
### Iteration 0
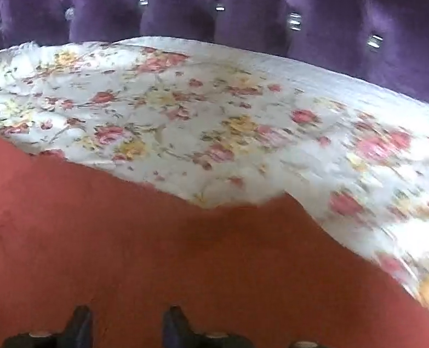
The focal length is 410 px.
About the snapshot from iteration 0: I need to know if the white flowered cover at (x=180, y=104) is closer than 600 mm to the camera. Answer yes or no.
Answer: Yes.
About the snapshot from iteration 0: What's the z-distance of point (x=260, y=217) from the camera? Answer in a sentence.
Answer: From the look of it, point (x=260, y=217) is 233 mm from the camera.

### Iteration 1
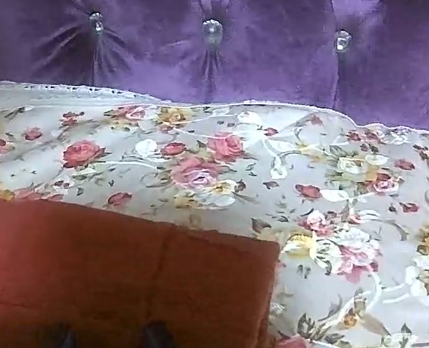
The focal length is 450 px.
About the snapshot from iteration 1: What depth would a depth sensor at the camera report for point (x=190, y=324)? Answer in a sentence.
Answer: Measured from the camera, point (x=190, y=324) is 131 mm away.
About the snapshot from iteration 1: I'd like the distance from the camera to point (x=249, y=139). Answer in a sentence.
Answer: The distance between the camera and point (x=249, y=139) comes out to 297 mm.
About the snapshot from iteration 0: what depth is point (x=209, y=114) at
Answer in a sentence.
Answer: The distance from the camera to point (x=209, y=114) is 360 mm.
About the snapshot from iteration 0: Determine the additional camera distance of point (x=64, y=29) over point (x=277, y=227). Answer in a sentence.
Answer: The additional distance from the camera to point (x=64, y=29), beyond point (x=277, y=227), is 306 mm.
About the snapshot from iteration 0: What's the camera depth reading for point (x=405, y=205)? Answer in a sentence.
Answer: The distance between the camera and point (x=405, y=205) comes out to 277 mm.
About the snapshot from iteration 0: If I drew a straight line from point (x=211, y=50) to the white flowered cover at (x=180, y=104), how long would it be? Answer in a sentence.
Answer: The distance separating point (x=211, y=50) and the white flowered cover at (x=180, y=104) is roughly 116 mm.
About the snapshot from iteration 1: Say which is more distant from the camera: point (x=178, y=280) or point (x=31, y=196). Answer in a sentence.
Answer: Given point (x=178, y=280) and point (x=31, y=196), the farther one from the lens is point (x=31, y=196).
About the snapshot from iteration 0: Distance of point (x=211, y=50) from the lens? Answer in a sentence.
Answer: The distance from the camera to point (x=211, y=50) is 455 mm.
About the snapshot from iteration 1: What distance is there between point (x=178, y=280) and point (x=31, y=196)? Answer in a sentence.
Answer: The vector from point (x=178, y=280) to point (x=31, y=196) has a length of 133 mm.
